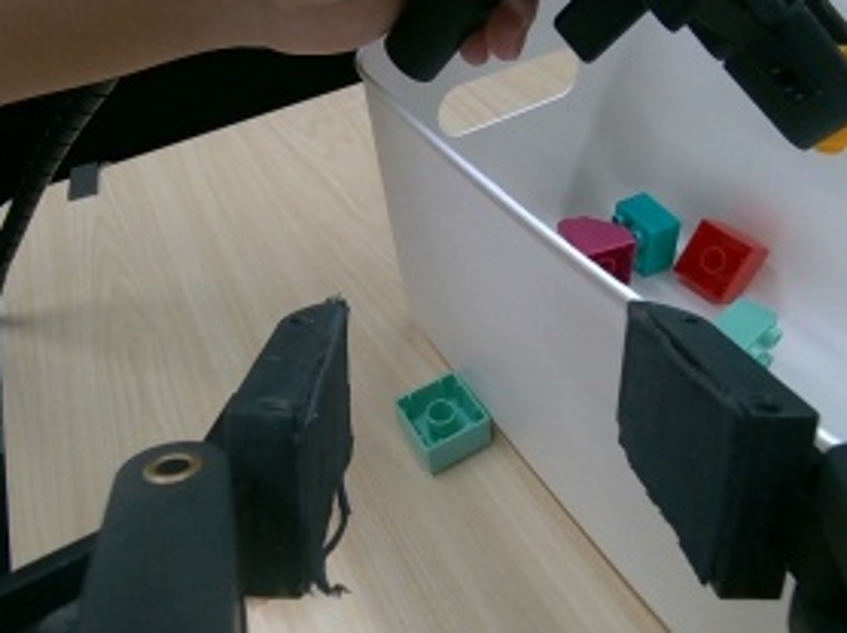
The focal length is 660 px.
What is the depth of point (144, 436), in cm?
32.1
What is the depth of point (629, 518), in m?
0.213
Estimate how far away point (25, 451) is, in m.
0.320
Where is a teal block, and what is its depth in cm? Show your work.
Location: (446, 421)
Edges: (427, 387), (465, 457)
Size in pixels = sqrt((465 - 427)**2 + (457 - 387)**2) = 80 px
Real size ~ 3.5 cm
Distance from the camera = focal length * real size / size in pixels = 660 * 3.5 / 80 = 28.9 cm
